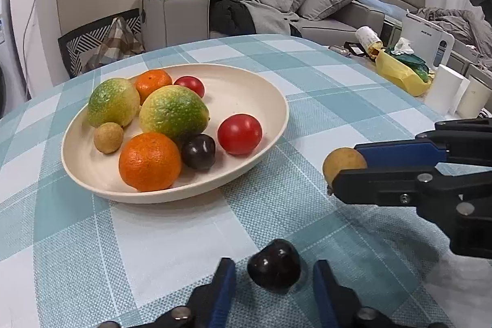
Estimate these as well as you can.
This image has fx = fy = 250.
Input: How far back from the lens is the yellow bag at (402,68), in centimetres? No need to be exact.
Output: About 51 cm from the camera.
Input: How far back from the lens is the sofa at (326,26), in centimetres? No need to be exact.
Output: About 109 cm from the camera.
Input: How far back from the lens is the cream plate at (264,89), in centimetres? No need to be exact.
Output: About 22 cm from the camera.
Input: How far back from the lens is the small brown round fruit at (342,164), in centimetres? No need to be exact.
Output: About 13 cm from the camera.
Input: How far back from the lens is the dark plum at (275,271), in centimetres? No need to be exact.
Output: About 11 cm from the camera.
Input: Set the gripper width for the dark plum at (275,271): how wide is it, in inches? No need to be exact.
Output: The dark plum at (275,271): about 1 in.
